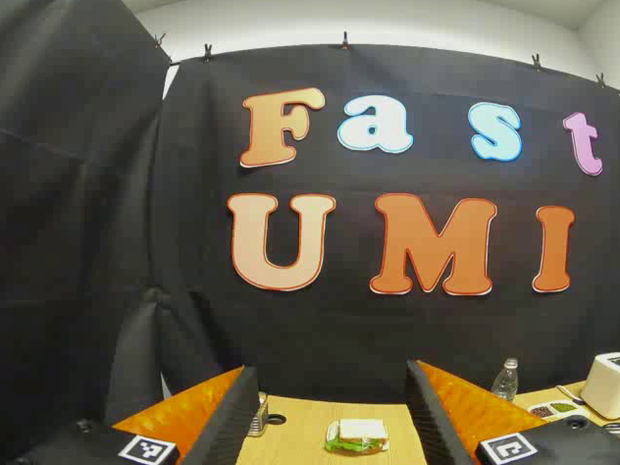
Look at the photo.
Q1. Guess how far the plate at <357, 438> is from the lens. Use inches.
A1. 20.6 inches, roughly.

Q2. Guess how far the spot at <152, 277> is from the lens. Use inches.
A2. 39.8 inches, roughly.

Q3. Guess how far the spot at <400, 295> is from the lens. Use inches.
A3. 33.5 inches, roughly.

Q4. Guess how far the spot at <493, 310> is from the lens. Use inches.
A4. 31.1 inches, roughly.

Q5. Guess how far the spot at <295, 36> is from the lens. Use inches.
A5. 43.5 inches, roughly.

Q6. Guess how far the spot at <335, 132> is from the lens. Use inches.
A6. 38.1 inches, roughly.

